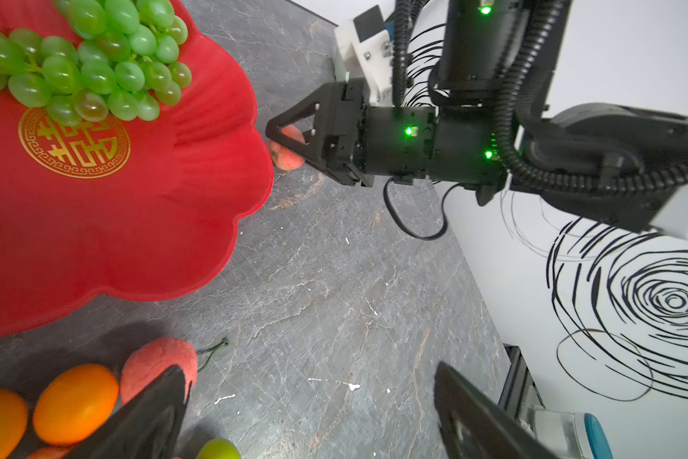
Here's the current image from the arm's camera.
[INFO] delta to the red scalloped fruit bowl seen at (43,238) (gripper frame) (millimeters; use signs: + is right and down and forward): [-159, -8, 76]
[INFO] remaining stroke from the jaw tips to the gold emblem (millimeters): 129
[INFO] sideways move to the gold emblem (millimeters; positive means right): -159
